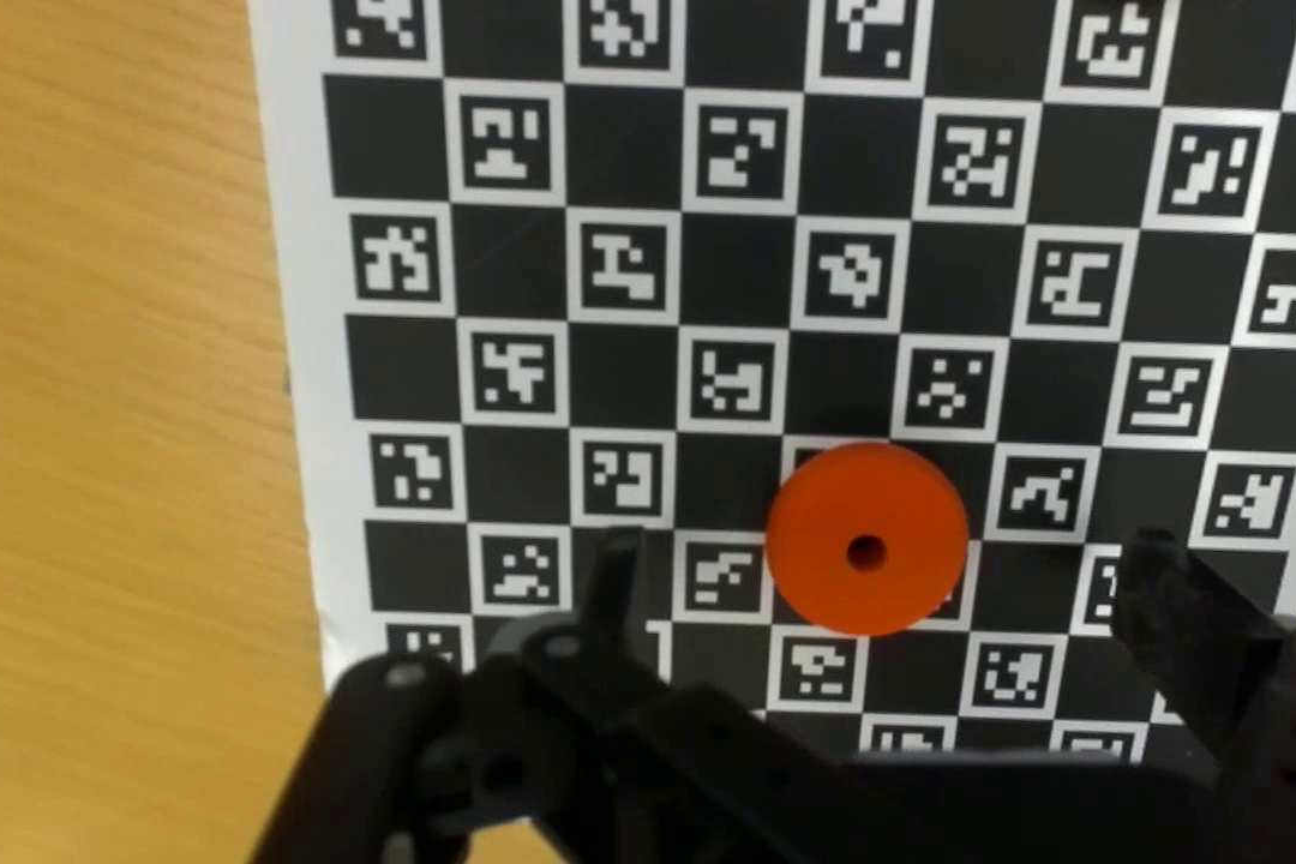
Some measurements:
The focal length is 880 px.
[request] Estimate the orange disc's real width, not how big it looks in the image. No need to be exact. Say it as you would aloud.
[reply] thirty-seven millimetres
